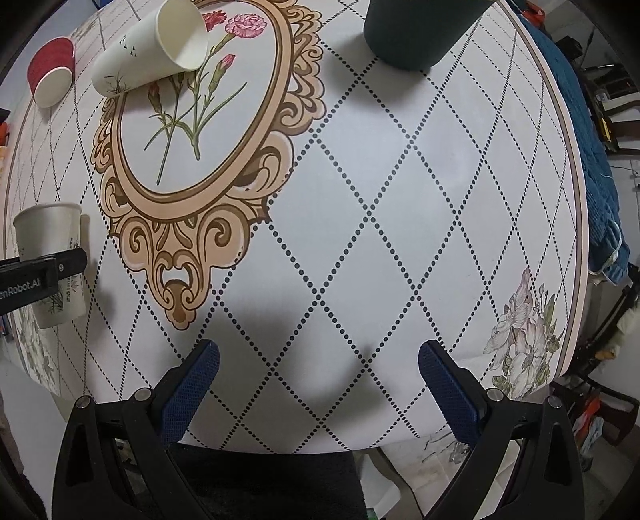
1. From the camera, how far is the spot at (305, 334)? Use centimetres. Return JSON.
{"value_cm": 16.6}
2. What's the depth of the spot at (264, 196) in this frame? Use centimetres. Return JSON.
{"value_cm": 15.3}
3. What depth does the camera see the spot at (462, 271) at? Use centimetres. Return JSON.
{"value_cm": 16.5}
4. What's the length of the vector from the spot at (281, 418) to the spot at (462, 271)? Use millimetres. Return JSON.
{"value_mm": 184}
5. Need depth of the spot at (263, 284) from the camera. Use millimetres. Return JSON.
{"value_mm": 161}
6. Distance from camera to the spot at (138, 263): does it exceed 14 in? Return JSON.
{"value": false}
